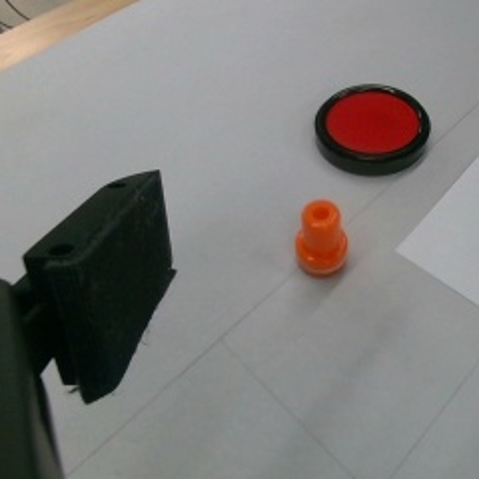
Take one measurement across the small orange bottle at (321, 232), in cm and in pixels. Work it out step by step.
True span ~ 3.7 cm
Endpoints: (321, 200), (321, 274)
Span in the image = 274 - 200 = 74 px
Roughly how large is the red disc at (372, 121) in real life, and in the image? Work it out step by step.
True span ~ 5.5 cm
Endpoints: (326, 121), (418, 121)
Span in the image = 418 - 326 = 92 px
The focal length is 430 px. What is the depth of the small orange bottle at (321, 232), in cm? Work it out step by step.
Depth = focal length * true span / span in the image = 430 * 3.7 / 74 = 21.5 cm
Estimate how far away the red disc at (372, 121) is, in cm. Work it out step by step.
Depth = focal length * true span / span in the image = 430 * 5.5 / 92 = 25.7 cm
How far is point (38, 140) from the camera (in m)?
0.28
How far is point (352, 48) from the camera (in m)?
0.32
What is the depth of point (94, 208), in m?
0.09
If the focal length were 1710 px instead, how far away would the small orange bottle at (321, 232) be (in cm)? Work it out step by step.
Depth = focal length * true span / span in the image = 1710 * 3.7 / 74 = 85.5 cm
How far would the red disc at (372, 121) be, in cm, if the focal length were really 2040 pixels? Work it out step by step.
Depth = focal length * true span / span in the image = 2040 * 5.5 / 92 = 122.0 cm
